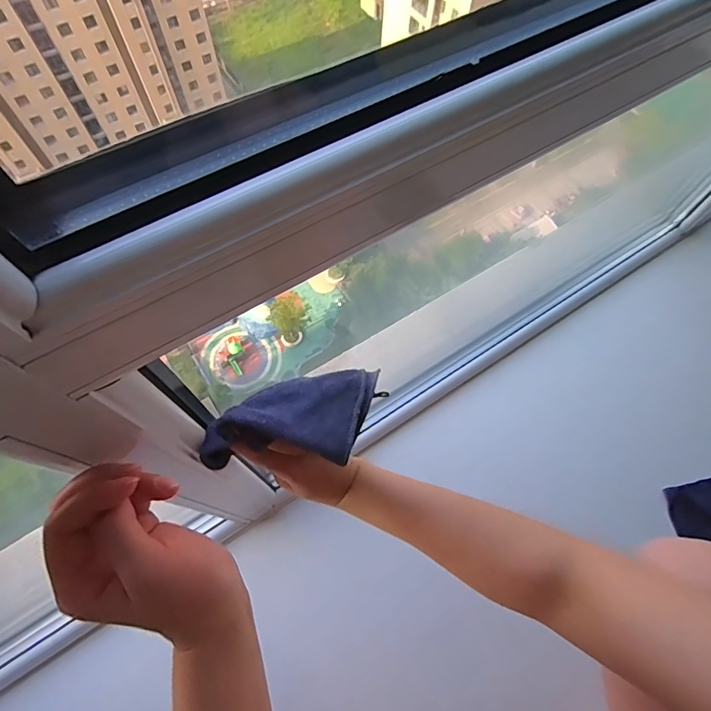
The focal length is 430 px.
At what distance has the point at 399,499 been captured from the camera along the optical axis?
0.409 m

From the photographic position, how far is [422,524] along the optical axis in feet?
1.307

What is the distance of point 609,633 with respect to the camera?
0.311 m

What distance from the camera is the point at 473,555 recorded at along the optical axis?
0.377m

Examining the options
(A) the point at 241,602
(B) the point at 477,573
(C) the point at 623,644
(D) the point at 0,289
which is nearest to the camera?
(D) the point at 0,289

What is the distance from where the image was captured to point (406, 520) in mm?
403

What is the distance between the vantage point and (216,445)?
12.92 inches

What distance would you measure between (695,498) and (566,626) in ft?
1.682

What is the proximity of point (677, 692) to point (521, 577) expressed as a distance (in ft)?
0.365

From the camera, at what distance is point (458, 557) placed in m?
0.383

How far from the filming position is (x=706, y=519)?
67.3cm

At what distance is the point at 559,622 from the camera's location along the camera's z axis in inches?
13.49

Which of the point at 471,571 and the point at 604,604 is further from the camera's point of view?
the point at 471,571

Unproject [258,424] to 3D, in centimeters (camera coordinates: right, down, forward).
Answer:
(-7.4, 5.2, 32.7)

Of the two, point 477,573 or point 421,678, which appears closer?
point 477,573

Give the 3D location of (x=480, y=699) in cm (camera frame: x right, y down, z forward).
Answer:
(15.5, 42.5, 53.2)

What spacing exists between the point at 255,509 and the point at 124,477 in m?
0.395

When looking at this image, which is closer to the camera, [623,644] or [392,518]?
[623,644]

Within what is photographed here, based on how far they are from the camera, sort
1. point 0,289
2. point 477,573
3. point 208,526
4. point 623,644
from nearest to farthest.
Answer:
point 0,289
point 623,644
point 477,573
point 208,526

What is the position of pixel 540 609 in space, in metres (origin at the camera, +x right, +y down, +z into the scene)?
(0.151, 0.207, 0.352)

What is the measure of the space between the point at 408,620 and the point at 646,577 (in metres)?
0.355

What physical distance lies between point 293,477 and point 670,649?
0.961ft

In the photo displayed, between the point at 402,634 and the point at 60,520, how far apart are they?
51.4 cm
